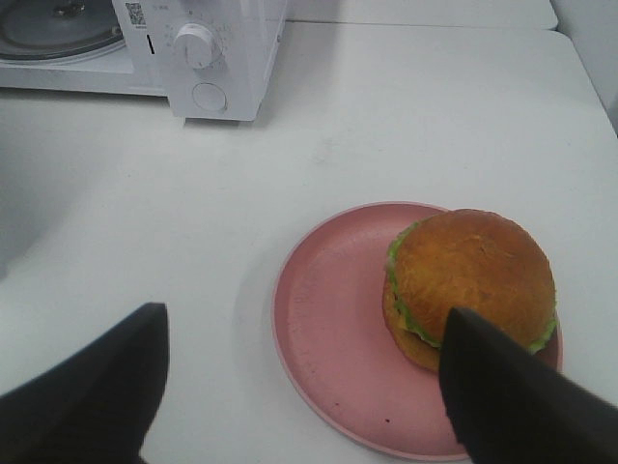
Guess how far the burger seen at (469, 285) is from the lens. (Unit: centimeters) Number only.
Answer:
27.6
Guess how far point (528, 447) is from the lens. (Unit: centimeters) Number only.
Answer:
8.4
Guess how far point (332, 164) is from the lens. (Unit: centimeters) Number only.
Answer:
49.2
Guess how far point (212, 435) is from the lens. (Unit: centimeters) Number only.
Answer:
32.5
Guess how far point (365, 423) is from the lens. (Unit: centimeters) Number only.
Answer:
32.1
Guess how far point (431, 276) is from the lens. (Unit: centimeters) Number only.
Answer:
29.1
